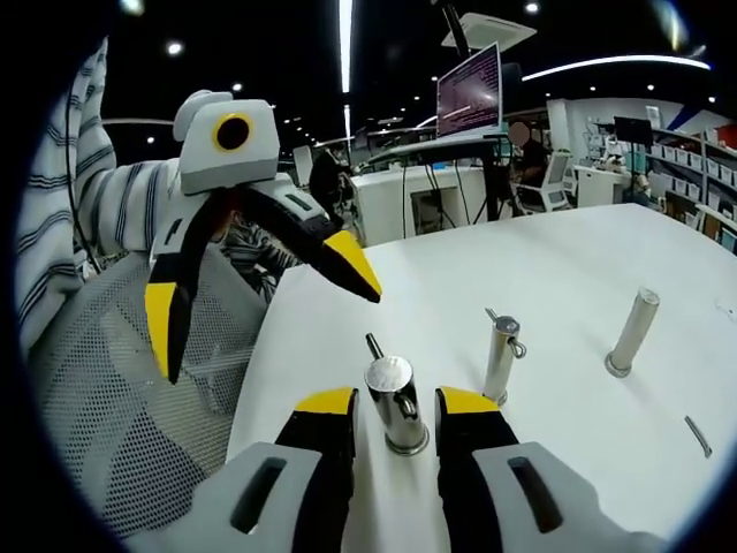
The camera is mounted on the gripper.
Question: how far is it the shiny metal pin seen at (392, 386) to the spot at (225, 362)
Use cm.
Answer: Around 22.1 cm, point to point.

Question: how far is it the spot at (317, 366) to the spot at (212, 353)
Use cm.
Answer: Around 12.6 cm, point to point.

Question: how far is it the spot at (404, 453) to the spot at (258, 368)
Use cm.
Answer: Around 15.4 cm, point to point.

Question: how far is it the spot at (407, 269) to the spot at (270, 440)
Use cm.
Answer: Around 25.9 cm, point to point.

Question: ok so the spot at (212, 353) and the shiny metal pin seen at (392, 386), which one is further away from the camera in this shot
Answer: The spot at (212, 353) is the more distant one.

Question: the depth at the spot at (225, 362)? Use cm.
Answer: Its depth is about 21.1 cm.

